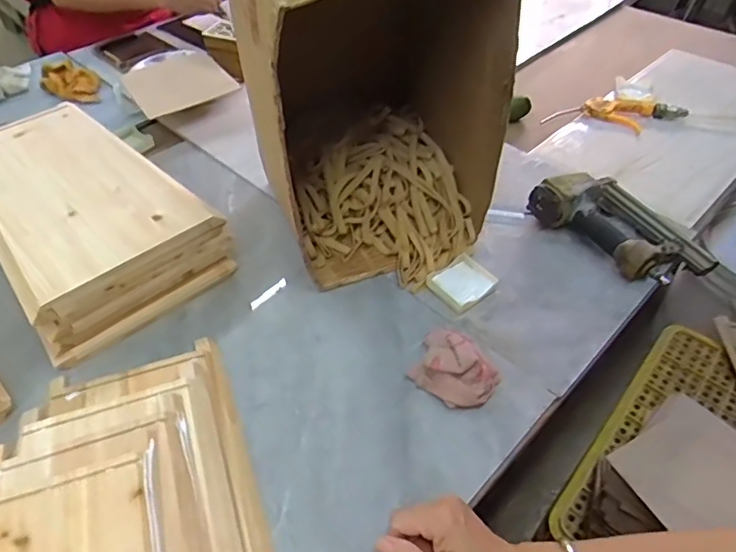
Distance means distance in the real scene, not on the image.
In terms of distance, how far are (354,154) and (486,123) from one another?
211 millimetres

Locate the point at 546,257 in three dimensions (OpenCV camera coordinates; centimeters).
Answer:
(26.1, -2.7, 77.6)

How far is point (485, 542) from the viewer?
0.46 meters

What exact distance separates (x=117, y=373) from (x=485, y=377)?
0.44 m

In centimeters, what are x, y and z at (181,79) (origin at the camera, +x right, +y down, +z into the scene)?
(-36.1, -38.2, 103.9)

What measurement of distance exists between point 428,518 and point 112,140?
0.72 m

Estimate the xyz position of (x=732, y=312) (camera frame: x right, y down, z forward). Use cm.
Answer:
(82.0, 8.3, 119.3)

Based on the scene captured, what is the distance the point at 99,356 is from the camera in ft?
2.19

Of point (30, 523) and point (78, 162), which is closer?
point (30, 523)

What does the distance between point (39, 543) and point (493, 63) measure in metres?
0.67

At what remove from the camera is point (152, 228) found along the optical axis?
0.68m

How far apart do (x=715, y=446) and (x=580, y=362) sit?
0.930 feet

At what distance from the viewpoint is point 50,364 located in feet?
2.15

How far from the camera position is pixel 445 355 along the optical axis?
0.61 meters

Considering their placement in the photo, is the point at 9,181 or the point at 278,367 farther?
the point at 9,181

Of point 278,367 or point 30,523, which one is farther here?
point 278,367

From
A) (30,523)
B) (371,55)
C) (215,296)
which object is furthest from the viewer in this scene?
(371,55)

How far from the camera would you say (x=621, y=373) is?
1.33 m

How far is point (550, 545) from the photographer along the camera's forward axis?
0.46 m

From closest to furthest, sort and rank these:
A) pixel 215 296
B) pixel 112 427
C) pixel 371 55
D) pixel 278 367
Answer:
pixel 112 427
pixel 278 367
pixel 215 296
pixel 371 55

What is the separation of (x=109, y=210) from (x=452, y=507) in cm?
56.4

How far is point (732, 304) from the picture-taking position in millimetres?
1178

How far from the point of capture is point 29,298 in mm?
616
